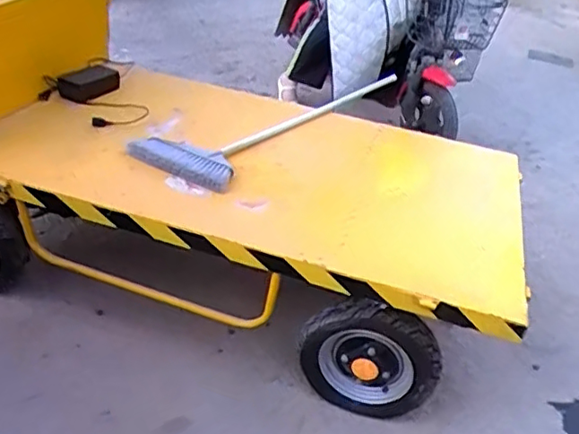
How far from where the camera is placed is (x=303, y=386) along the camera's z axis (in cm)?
137.8

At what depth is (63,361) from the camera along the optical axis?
4.389ft

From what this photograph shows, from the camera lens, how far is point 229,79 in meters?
2.817

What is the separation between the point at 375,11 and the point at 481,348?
1376mm

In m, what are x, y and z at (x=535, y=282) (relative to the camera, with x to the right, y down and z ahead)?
(0.752, 0.201, 1.798)

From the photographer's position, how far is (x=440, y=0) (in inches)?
93.29

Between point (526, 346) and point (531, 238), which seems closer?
point (526, 346)

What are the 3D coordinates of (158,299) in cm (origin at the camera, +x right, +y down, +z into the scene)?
(-31.2, 19.7, 139.7)

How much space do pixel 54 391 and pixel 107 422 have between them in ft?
0.465

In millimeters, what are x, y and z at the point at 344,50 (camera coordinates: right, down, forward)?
(217, -655, 2317)

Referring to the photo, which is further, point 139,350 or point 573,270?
point 573,270

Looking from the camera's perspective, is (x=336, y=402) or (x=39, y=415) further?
(x=336, y=402)

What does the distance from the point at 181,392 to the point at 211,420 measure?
0.322ft

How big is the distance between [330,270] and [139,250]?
1.414 feet

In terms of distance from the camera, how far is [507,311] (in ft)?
3.710

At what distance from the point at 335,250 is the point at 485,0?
1.352m

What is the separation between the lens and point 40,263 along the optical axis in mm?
1390

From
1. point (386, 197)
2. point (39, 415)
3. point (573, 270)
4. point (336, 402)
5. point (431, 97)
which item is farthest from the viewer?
point (431, 97)

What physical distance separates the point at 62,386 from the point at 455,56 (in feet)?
5.238

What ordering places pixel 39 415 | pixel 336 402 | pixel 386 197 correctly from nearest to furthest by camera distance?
pixel 39 415 → pixel 336 402 → pixel 386 197

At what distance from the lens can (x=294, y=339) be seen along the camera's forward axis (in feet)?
4.756

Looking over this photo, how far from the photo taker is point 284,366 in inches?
55.89

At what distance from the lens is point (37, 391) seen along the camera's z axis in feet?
4.177
